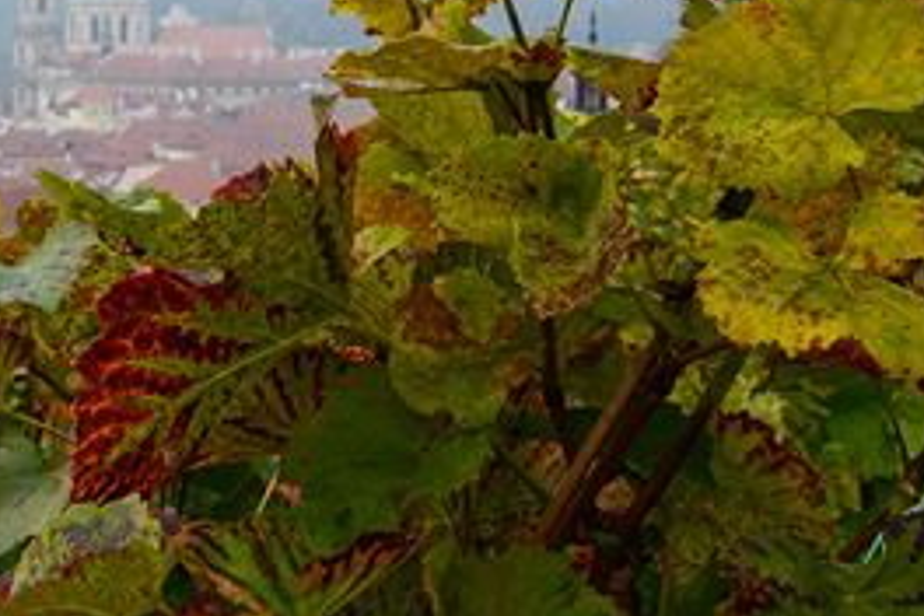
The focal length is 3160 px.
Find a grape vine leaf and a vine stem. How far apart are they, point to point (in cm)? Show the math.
Grape vine leaf: pixel (792, 82), depth ~ 143.1 cm
Vine stem: pixel (600, 449), depth ~ 143.3 cm
Difference across the image ~ 18.8 cm
Depth difference = 143.3 - 143.1 = 0.2 cm
Total distance = sqrt(difference across the image**2 + depth difference**2) = sqrt(18.8**2 + 0.2**2) = 18.8 cm
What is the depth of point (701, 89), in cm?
143.2
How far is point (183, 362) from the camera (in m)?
1.433
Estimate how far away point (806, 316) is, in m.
1.431
